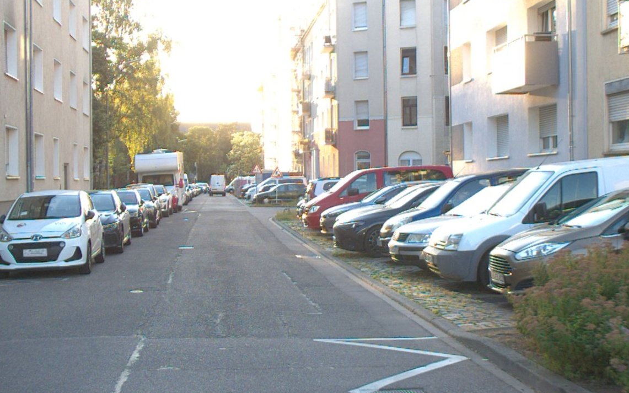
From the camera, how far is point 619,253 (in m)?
8.96

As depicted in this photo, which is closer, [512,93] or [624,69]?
[624,69]

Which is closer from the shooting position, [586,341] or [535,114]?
[586,341]

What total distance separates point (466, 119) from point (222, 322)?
23607mm

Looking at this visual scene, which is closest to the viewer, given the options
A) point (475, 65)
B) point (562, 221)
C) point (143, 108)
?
point (562, 221)

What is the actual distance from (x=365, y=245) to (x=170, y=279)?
519cm

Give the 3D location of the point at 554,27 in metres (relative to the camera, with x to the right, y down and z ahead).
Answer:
(7.05, -4.72, 26.04)

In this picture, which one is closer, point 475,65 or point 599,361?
point 599,361

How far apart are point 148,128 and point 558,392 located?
182ft

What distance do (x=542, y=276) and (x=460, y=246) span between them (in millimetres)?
3964

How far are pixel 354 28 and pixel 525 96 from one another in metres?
40.3

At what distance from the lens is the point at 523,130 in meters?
26.8

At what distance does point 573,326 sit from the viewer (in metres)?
6.83

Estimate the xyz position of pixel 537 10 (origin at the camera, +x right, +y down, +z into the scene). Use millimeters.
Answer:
(6610, -5244, 26208)

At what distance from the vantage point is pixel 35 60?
33.6m

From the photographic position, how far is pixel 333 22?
2687 inches

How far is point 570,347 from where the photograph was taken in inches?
274

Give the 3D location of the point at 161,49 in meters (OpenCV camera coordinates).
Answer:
(-10.69, -9.74, 61.87)

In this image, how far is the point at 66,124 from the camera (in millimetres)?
38184

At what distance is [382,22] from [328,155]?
1338 centimetres

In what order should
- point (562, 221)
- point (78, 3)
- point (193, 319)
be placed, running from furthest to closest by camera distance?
point (78, 3)
point (562, 221)
point (193, 319)

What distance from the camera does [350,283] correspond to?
14.8m

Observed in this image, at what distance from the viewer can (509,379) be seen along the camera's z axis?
24.8ft
